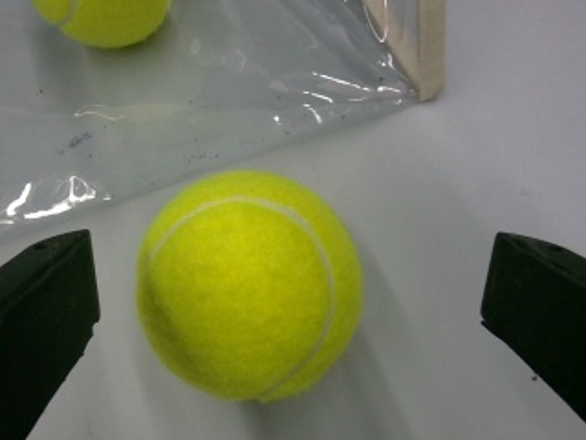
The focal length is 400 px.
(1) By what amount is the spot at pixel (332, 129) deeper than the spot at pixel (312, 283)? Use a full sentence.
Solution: With the spot at pixel (312, 283) set to zero depth, the spot at pixel (332, 129) sits at 8.5cm.
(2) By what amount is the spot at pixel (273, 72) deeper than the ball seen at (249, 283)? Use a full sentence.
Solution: With the ball seen at (249, 283) set to zero depth, the spot at pixel (273, 72) sits at 9.9cm.
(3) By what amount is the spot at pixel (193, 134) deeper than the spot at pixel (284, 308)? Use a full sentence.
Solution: With the spot at pixel (284, 308) set to zero depth, the spot at pixel (193, 134) sits at 8.5cm.
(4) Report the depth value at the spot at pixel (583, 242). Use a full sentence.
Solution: The spot at pixel (583, 242) appears at a camera distance of 16.3cm.
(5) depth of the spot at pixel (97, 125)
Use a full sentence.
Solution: The camera is separated from the spot at pixel (97, 125) by 17.5cm.
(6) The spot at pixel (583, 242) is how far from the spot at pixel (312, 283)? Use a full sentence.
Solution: distance from the spot at pixel (312, 283) to the spot at pixel (583, 242) is roughly 12.8cm
